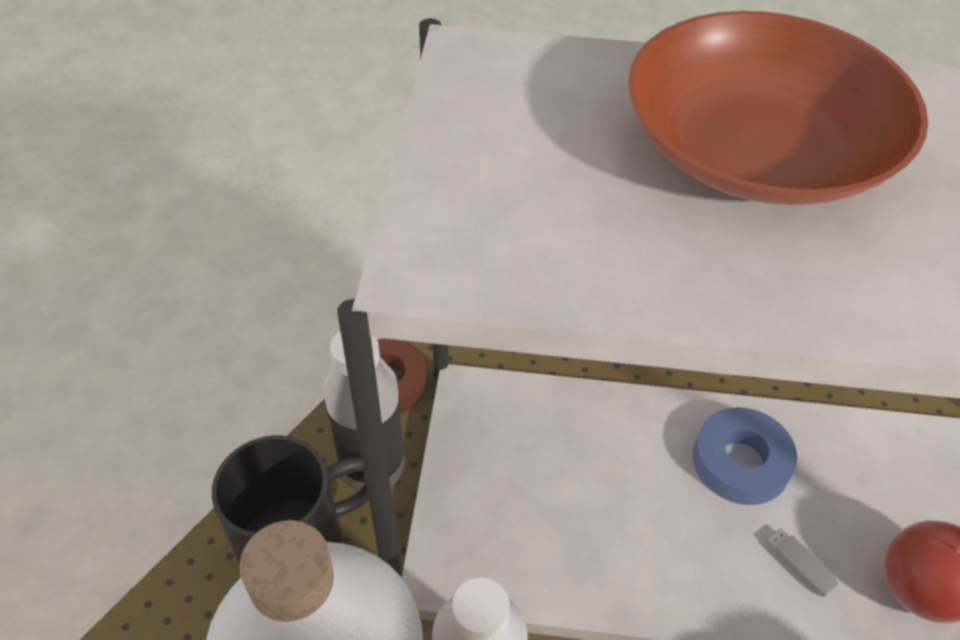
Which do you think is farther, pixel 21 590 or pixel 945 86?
pixel 21 590

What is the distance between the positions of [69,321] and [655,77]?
55.39 inches

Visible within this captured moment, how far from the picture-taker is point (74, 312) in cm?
159.8

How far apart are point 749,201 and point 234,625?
277mm

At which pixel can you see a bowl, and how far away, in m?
(776, 107), 0.442 m

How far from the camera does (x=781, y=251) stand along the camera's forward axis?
38.7 centimetres

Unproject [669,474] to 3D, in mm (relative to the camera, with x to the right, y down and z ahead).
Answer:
(139, 113, 667)

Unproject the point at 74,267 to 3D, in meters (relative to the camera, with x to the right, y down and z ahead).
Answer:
(-0.742, -0.096, 1.665)

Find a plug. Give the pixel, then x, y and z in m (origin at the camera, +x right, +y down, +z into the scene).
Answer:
(802,563), at (0.218, 0.164, 0.615)

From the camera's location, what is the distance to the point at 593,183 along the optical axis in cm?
41.2

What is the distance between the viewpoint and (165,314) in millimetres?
1598

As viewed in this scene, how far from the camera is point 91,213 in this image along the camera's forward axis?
1.753 meters

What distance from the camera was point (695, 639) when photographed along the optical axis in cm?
59.1

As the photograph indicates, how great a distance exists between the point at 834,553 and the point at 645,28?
1.769m

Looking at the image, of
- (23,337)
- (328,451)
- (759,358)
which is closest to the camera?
(759,358)

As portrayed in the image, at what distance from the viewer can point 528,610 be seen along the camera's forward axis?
1.974ft

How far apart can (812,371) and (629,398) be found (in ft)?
1.162

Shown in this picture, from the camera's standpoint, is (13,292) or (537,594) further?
(13,292)

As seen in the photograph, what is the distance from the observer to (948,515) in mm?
650
